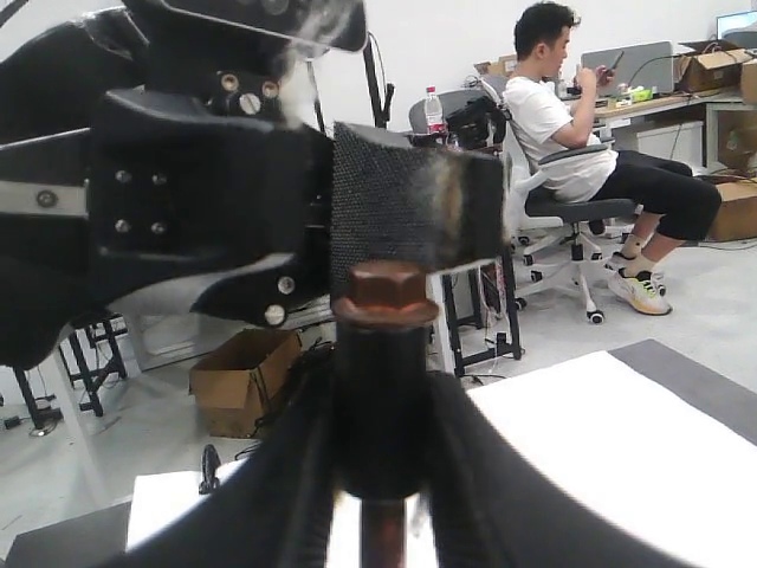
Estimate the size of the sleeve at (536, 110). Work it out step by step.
Real size ≈ 18.4 cm
Edges: (523, 97), (556, 131)
Size in the image = √((556 - 523)² + (131 - 97)²) = 47 px
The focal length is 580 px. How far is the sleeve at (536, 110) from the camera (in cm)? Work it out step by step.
Distance = focal length · real size / size in the image = 580 · 18.4 / 47 = 227.1 cm
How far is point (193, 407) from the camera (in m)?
2.20
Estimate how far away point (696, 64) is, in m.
3.13
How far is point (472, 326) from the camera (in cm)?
249.4
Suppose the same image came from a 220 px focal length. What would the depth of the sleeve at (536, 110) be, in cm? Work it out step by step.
Distance = focal length · real size / size in the image = 220 · 18.4 / 47 = 86.1 cm
